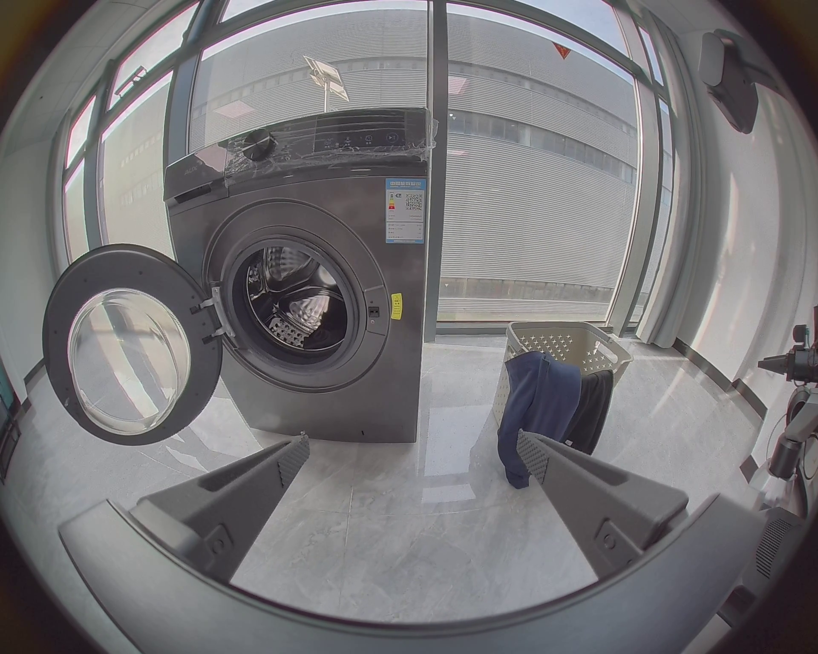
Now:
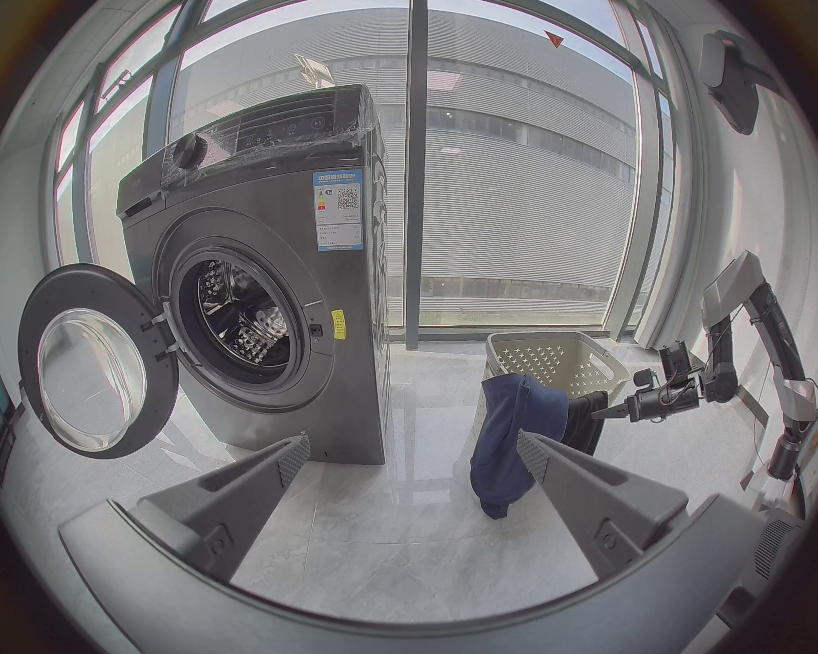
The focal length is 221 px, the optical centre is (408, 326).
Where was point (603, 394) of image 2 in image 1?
[610, 372]
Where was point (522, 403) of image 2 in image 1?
[544, 375]
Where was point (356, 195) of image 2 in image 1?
[421, 199]
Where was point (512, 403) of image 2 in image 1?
[535, 375]
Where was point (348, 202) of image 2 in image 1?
[414, 205]
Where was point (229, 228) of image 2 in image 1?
[300, 218]
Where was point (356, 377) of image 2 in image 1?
[405, 354]
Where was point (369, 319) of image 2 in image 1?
[422, 302]
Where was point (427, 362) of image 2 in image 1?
[445, 354]
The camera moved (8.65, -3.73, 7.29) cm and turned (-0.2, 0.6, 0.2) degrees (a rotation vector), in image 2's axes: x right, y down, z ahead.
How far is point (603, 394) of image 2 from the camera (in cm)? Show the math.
Same point in image 1: (610, 372)
Lens distortion: too large to triangulate
Depth by eye ~ 40.3 cm
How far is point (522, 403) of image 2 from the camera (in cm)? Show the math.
Same point in image 1: (544, 375)
Lens distortion: too large to triangulate
Depth by eye ~ 37.3 cm
